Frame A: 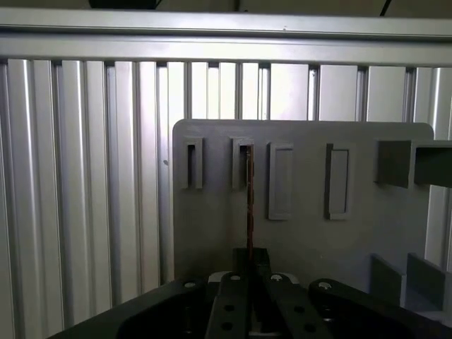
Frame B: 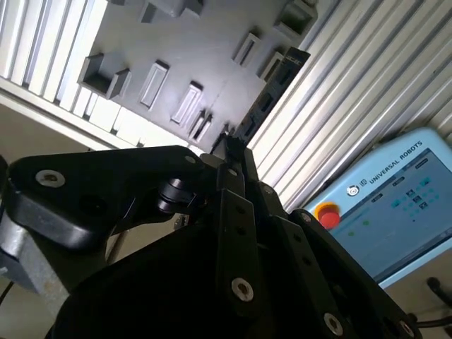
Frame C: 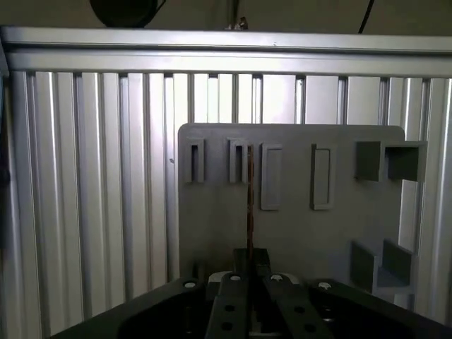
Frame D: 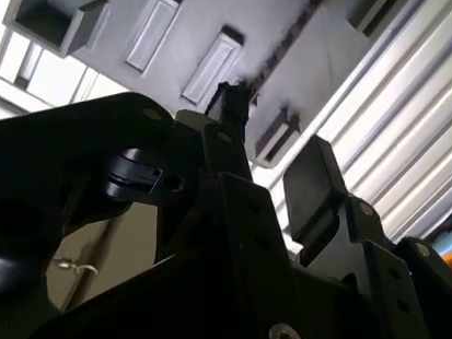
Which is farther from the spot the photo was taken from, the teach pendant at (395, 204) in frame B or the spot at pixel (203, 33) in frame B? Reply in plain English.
the teach pendant at (395, 204) in frame B
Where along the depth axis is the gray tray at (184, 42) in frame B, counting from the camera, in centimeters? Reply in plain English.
32.5 centimetres.
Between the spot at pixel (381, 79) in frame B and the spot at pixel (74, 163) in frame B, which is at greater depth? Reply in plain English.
The spot at pixel (381, 79) in frame B, it's more distant.
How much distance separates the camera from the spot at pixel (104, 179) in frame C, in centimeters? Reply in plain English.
Depth: 25.1 centimetres.
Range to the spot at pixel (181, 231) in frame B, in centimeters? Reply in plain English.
Close to 8.5 centimetres.
